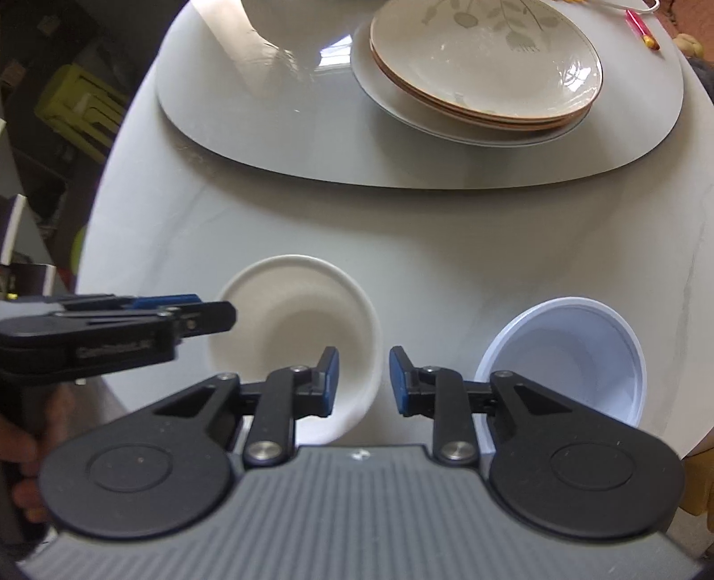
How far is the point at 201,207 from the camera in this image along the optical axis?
0.286 metres

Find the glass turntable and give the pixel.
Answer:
[267, 116]

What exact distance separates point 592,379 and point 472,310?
110 mm

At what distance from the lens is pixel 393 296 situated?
237 mm

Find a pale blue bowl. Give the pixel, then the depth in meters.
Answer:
(570,357), 0.200 meters

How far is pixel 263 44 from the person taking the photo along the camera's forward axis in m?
0.305

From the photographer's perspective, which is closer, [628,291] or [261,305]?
[261,305]

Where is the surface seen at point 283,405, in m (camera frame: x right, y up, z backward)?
(-0.019, -0.031, -0.074)

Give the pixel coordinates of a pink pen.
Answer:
(643, 31)

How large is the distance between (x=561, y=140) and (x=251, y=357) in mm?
283

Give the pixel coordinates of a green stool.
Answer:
(75,103)

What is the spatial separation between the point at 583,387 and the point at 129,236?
0.454 m

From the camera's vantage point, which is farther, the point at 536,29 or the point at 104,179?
the point at 104,179

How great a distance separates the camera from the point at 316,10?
0.307 meters

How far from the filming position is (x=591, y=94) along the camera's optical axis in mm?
167

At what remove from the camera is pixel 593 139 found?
0.217 metres

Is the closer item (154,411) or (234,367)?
(154,411)

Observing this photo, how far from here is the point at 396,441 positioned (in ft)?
0.699

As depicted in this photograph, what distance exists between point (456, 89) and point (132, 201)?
0.357 metres

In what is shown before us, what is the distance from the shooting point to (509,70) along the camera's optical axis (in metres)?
0.216

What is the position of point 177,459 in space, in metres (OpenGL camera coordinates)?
(-0.034, -0.034, -0.048)
